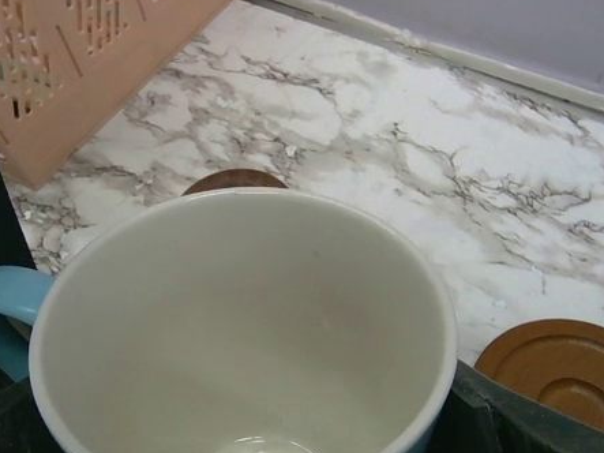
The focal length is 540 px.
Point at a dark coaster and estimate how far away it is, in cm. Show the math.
Pixel: (228, 178)
Edge pixels: (194, 183), (275, 177)
Apparent size = sqrt((275 - 194)^2 + (183 - 177)^2) = 81 px
True size: about 5.9 cm
Distance = focal length * true size / apparent size = 540 * 5.9 / 81 = 39.3 cm
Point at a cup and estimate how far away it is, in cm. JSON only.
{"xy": [240, 362], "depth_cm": 15.3}
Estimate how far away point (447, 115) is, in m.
0.414
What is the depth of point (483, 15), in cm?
43.5
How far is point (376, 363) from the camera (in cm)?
13.1
